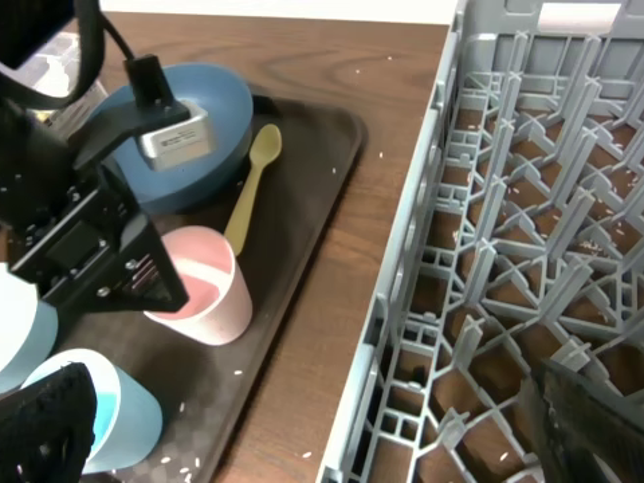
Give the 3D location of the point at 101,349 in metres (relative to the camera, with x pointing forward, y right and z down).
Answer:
(0.375, -0.196, 0.096)

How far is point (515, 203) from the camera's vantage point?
0.381 m

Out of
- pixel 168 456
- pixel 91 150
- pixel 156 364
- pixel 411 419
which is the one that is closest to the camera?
pixel 91 150

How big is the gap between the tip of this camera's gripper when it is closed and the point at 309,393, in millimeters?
252

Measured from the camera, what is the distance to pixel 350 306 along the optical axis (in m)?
0.365

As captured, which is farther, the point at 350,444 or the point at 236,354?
the point at 236,354

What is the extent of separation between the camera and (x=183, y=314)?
1.076 feet

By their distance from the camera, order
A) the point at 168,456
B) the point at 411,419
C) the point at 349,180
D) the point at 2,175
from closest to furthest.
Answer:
1. the point at 2,175
2. the point at 411,419
3. the point at 168,456
4. the point at 349,180

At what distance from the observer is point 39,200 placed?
21.7cm

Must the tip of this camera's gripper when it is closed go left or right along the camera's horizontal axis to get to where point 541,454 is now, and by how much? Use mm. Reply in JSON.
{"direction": "right", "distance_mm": 50}

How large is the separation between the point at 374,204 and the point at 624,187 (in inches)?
8.14

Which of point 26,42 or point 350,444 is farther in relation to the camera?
point 350,444

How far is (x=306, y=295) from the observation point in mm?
376

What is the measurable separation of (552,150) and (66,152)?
38.7cm

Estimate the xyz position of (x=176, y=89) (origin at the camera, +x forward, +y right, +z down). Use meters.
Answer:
(0.504, -0.172, -0.180)

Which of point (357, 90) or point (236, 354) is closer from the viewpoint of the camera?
point (236, 354)

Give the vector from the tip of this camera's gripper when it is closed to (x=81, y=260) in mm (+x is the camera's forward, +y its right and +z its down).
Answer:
(124, -120, -24)

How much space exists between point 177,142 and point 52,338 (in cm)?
25.8

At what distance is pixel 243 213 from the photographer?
1.372ft

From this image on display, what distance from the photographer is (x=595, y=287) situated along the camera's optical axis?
0.322 m

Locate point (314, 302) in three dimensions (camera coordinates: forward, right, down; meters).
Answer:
(0.372, -0.007, 0.052)

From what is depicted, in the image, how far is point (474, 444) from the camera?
29.7 centimetres

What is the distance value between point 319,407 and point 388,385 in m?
0.056

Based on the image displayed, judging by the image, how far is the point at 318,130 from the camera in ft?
1.552

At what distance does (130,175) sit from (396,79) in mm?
320

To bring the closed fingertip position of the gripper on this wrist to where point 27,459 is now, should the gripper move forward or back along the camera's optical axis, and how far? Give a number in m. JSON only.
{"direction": "back", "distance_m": 0.022}

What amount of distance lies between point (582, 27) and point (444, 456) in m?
0.387
